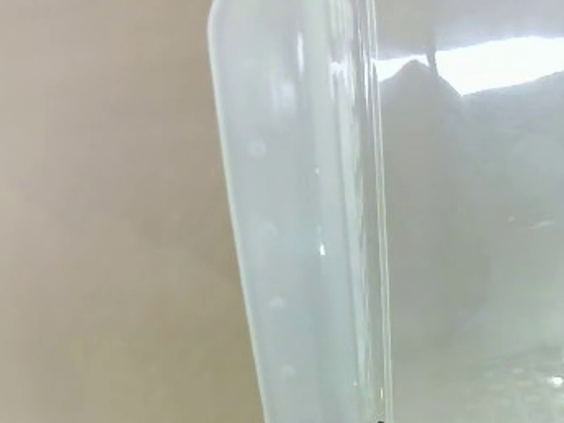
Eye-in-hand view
- What is the depth value of the surface at (422, 379)? Measure in cm. Answer in a sentence.
- The surface at (422, 379) lies at roughly 19.7 cm from the camera.
- how far away is the surface at (509, 379) from the camera in this shot
Measure in cm. Answer in a sentence.
- The range from the camera to the surface at (509, 379) is 18.9 cm.
- Distance from camera to the surface at (483, 363): does it exceed 14 cm? Write 1 for yes and 0 for no.
- 1
- Calculate the distance from the surface at (422, 379) to the surface at (491, 320). Measure in cm. Answer in a sentence.
- The Euclidean distance from the surface at (422, 379) to the surface at (491, 320) measures 3.4 cm.
- Please tell me the depth of the surface at (491, 320) as seen from the camera. Measure in cm. Answer in a sentence.
- Relative to the camera, the surface at (491, 320) sits at a depth of 18.1 cm.
- What is the distance between the camera and the surface at (90, 105)? Measure in cm. Answer in a sentence.
- The camera is separated from the surface at (90, 105) by 17.5 cm.
- I need to know which of the surface at (144, 374) and the surface at (466, 118) is farther from the camera. Answer in a sentence.
- Ranking the surface at (144, 374) and the surface at (466, 118) by depth, the farther comes out as the surface at (144, 374).
